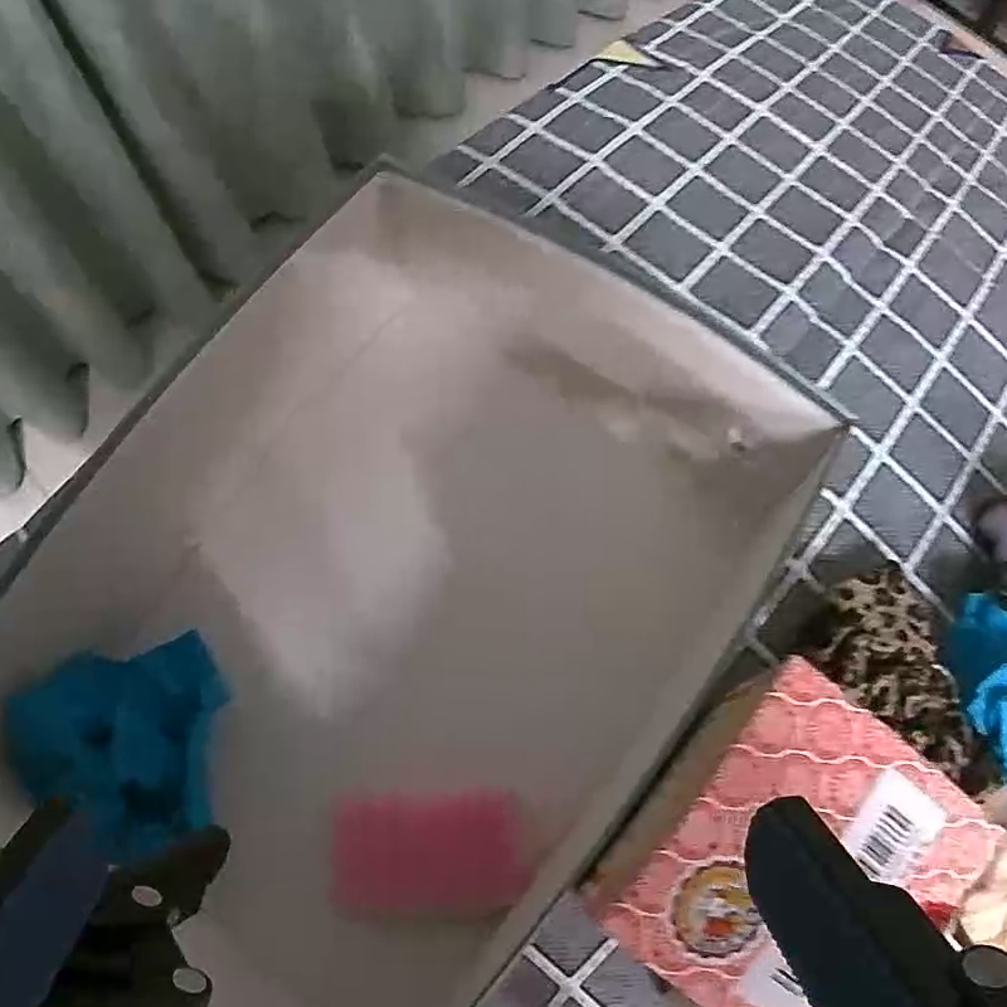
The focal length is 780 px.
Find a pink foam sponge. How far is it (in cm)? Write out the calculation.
Position in the image: (405, 856)
Endpoints: (333, 862), (525, 850)
Apparent size = √((525 - 333)² + (862 - 850)²) = 192 px
Actual size ≈ 7.5 cm
Depth = focal length · actual size / apparent size = 780 · 7.5 / 192 = 30.5 cm
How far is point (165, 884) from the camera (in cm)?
16.5
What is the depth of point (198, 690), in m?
0.297
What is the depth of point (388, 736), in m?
0.301
